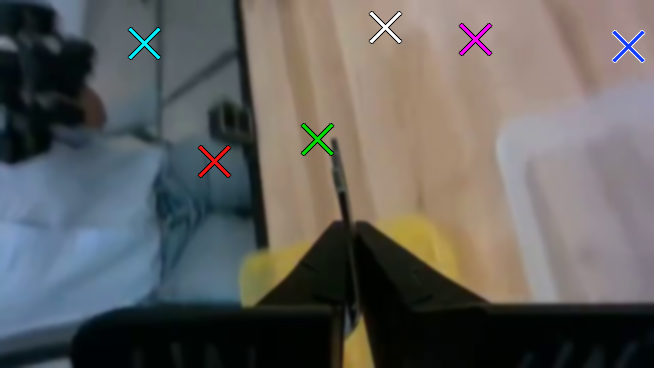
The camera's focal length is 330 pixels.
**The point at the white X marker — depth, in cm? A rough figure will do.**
The point at the white X marker sits about 33 cm away.

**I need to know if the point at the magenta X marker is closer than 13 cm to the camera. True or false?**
False.

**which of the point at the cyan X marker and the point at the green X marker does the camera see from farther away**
The more distant is the point at the cyan X marker.

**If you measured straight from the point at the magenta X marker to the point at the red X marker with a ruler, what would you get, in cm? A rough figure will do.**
59 cm

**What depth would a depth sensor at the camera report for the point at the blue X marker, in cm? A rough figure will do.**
It's roughly 22 cm from the lens.

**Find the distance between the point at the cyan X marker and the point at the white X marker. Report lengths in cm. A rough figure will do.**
My estimate is 204 cm.

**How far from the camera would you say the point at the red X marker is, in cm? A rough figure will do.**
Estimated at 73 cm.

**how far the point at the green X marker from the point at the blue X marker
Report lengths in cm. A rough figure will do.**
I'd say 26 cm.

